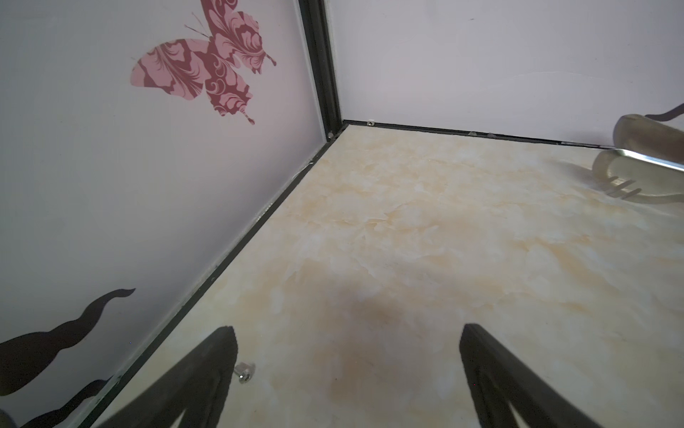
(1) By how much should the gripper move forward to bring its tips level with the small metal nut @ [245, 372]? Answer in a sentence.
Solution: The small metal nut @ [245, 372] lies ahead of the gripper tips, along the gripper axis, by 4.8 centimeters.
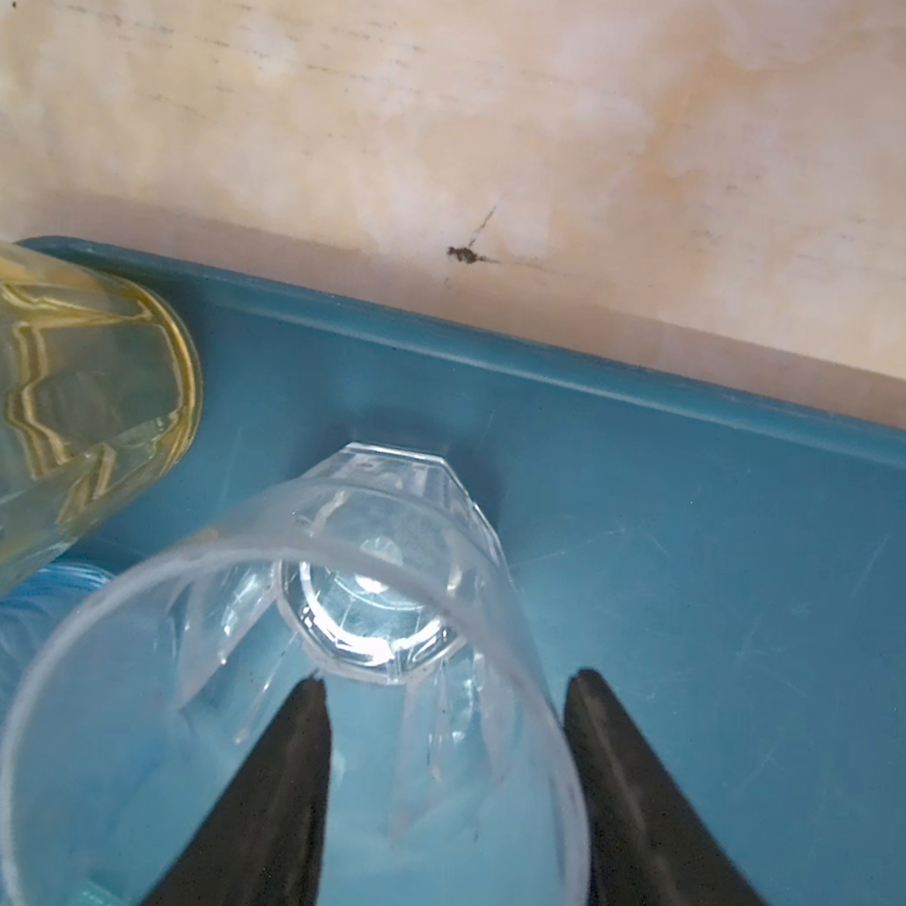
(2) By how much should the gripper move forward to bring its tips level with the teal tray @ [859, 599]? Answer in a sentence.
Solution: The teal tray @ [859, 599] lies ahead of the gripper tips, along the gripper axis, by 6.0 centimeters.
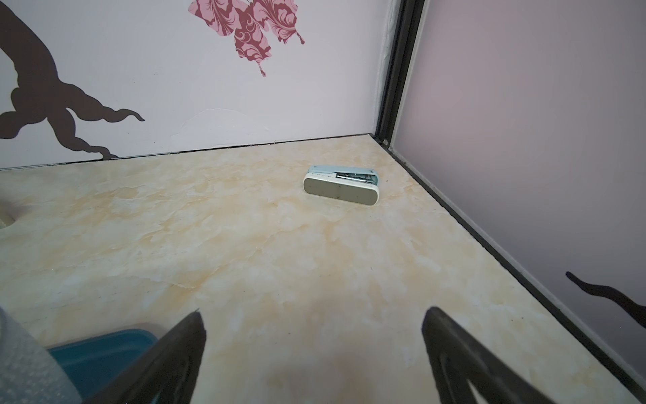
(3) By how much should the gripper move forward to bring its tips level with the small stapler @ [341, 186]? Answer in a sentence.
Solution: The small stapler @ [341, 186] lies ahead of the gripper tips, along the gripper axis, by 22.3 centimeters.
